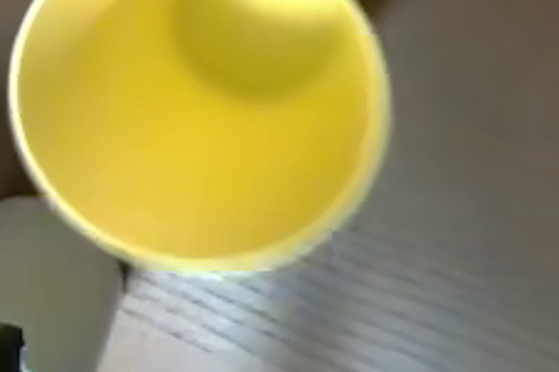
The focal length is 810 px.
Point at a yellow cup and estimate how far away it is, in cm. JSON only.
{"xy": [203, 94], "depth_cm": 23.9}
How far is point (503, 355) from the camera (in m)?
0.267
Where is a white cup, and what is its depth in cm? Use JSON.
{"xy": [11, 269], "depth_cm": 21.6}
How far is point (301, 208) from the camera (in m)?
0.177
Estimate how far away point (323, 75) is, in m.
0.237
